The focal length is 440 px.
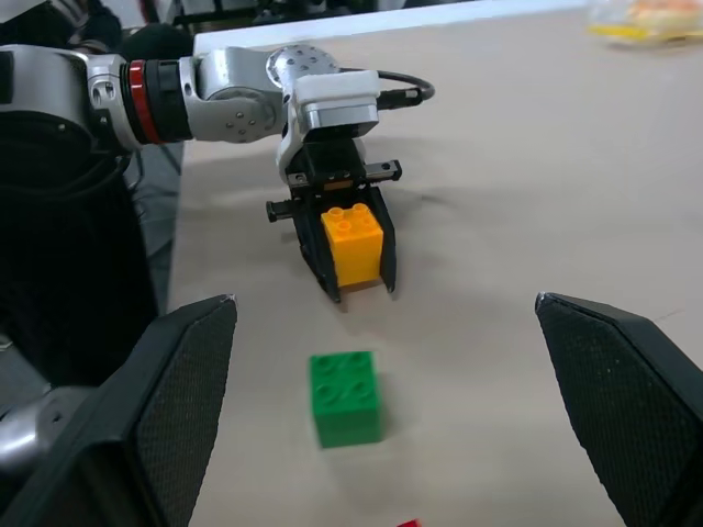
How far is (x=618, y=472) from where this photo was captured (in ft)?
0.239

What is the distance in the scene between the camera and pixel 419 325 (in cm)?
25.5

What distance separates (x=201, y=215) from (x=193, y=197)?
0.099ft

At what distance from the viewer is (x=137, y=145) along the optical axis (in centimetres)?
32.3

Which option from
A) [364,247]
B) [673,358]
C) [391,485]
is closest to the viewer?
[673,358]

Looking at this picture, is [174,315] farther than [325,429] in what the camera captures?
No

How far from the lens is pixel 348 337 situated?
0.829 ft

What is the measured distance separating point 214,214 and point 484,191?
0.221 metres

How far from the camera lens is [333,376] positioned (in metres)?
0.198

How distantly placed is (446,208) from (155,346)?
0.959 feet

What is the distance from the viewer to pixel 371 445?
0.205m

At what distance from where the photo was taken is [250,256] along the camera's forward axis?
1.032 feet

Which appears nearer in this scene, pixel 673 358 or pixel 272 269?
pixel 673 358

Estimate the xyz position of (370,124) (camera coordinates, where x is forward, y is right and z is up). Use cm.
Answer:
(24.5, 1.4, 7.8)

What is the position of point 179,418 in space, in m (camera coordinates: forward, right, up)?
(0.068, -0.026, -0.025)

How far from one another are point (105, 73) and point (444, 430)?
0.313 metres

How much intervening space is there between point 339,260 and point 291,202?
63 millimetres

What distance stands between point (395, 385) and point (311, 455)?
0.181 feet

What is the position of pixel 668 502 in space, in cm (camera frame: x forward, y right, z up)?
(6.2, 4.7, -3.5)

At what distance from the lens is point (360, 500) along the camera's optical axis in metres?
0.188

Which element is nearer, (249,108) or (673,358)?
(673,358)

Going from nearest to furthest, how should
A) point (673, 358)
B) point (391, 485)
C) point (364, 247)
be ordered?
point (673, 358), point (391, 485), point (364, 247)

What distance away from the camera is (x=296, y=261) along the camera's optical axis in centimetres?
30.5
